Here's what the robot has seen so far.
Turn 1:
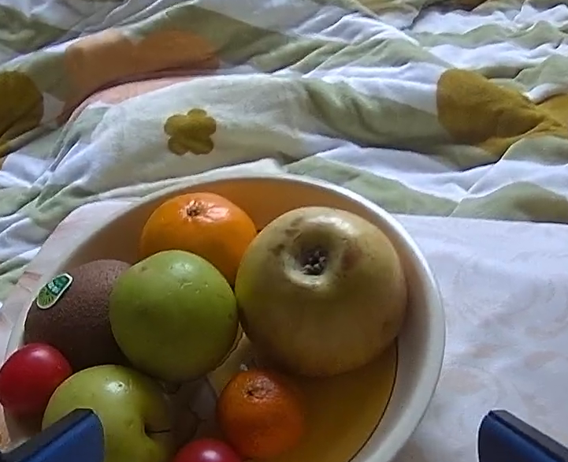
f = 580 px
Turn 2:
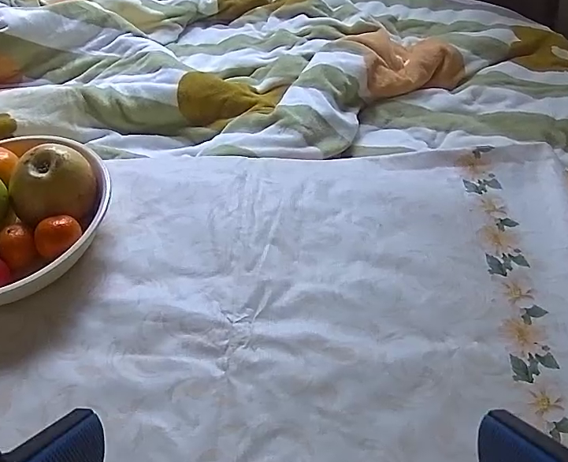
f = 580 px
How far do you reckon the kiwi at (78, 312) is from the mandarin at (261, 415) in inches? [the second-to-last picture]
3.6
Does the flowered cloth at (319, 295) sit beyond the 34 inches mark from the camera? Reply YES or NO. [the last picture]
NO
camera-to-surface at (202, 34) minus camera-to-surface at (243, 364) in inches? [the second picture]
30.4
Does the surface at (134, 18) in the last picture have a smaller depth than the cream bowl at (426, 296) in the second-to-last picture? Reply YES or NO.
NO
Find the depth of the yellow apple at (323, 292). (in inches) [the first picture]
8.5
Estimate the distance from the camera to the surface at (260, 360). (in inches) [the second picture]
14.7
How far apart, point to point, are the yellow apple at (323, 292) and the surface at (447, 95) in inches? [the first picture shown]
19.3
